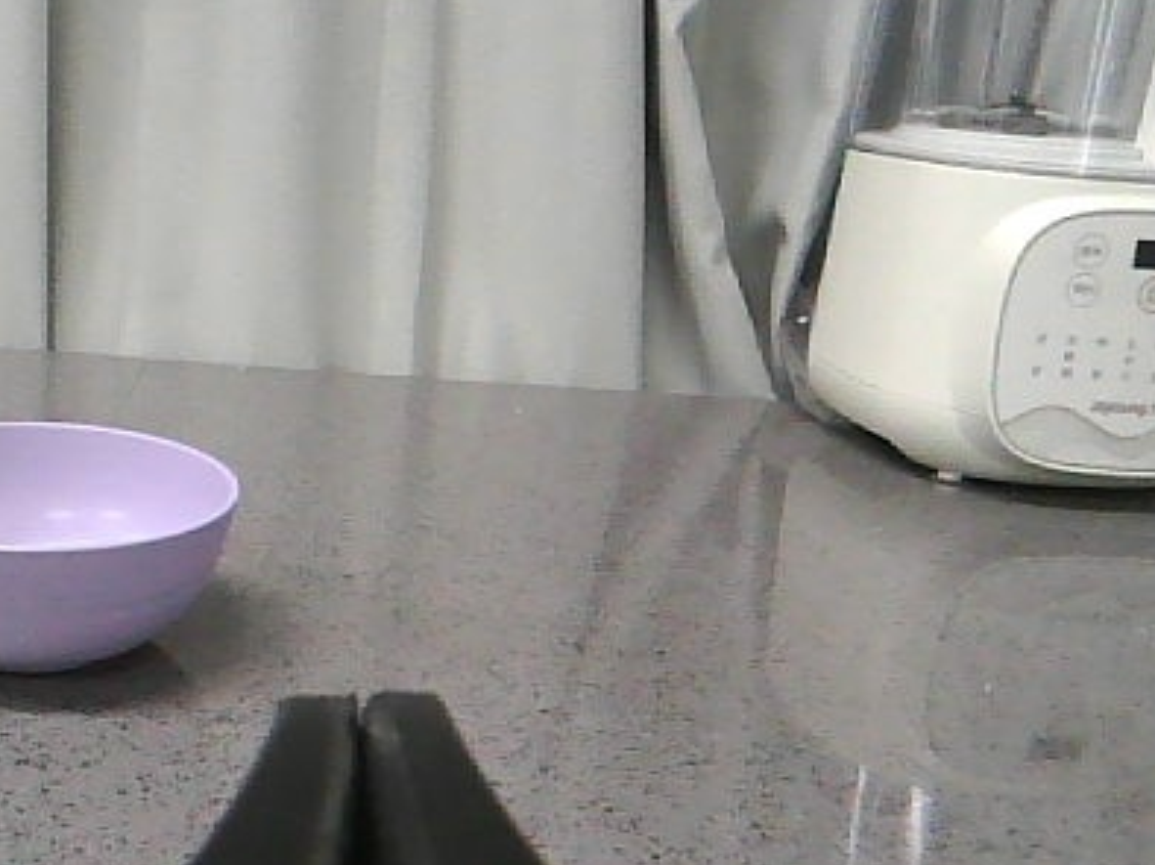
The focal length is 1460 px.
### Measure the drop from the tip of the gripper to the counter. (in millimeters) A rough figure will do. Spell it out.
One hundred fifty-one millimetres

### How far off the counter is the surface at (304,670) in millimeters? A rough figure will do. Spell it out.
Zero millimetres

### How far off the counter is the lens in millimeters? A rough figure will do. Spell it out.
Two hundred twelve millimetres

